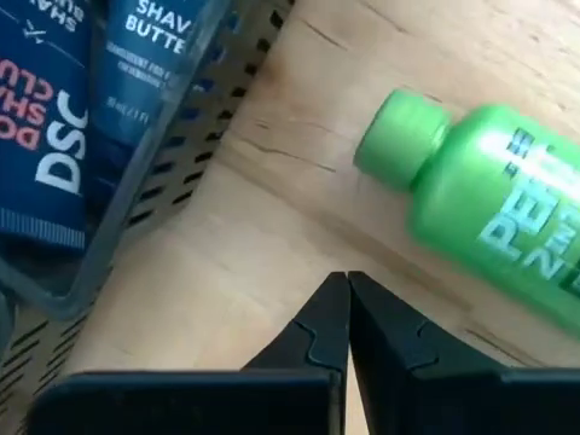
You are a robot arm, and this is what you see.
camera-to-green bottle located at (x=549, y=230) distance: 3.3 inches.
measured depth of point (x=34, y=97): 3.6 inches.
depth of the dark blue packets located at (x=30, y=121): 3.6 inches.
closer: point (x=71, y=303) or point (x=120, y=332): Point (x=71, y=303).
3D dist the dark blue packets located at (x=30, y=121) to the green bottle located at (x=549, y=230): 4.7 inches.
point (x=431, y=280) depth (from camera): 4.5 inches.
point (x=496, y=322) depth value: 4.3 inches.
